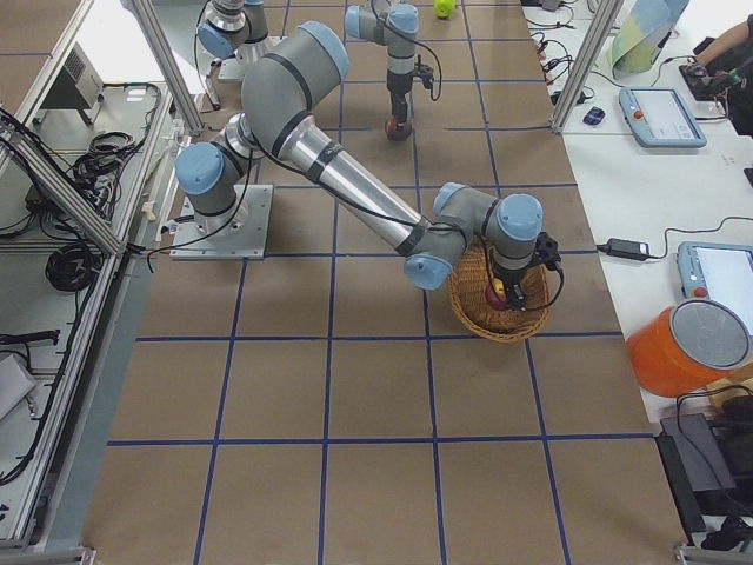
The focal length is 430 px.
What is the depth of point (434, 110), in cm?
146.7
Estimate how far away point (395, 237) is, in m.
0.74
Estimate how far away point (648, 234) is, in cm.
130.3
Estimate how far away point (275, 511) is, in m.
0.88
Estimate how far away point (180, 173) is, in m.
1.02
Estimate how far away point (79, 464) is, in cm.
168.4
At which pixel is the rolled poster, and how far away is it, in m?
(645, 28), 1.486 m
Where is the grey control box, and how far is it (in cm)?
(79, 82), 220.4 cm
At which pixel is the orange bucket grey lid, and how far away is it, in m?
(691, 344), 0.914 m
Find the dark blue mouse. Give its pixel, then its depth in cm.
(595, 115), 153.3 cm
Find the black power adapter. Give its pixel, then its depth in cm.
(622, 248), 125.5 cm
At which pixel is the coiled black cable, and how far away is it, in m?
(68, 267), 1.989 m
